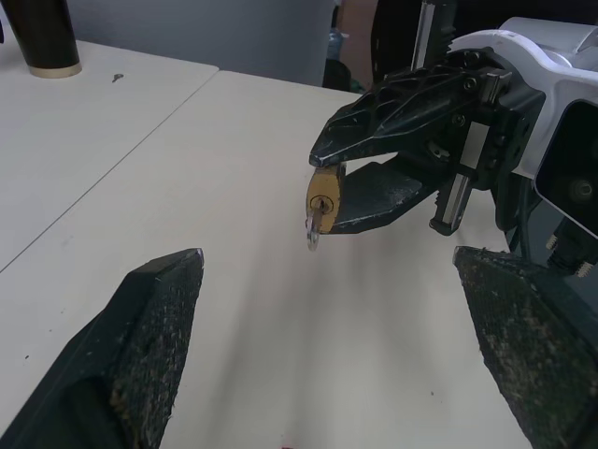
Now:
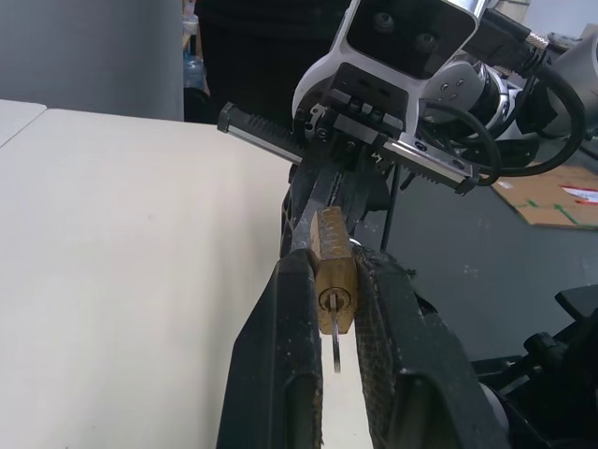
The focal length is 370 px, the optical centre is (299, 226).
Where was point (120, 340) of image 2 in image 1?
[274, 274]
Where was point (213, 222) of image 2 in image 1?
hidden
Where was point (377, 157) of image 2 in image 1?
moved
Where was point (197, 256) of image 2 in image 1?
hidden
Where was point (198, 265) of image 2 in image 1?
hidden
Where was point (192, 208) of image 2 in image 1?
hidden
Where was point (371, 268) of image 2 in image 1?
on the gripper
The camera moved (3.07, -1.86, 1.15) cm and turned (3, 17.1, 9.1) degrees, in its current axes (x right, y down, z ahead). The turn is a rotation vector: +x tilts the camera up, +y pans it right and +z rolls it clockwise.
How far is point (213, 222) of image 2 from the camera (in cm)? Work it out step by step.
In image 1: hidden, so can't triangulate
Estimated depth ≈ 38.2 cm
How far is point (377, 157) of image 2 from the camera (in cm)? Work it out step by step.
In image 1: it moved, so can't triangulate
Estimated depth ≈ 16.6 cm
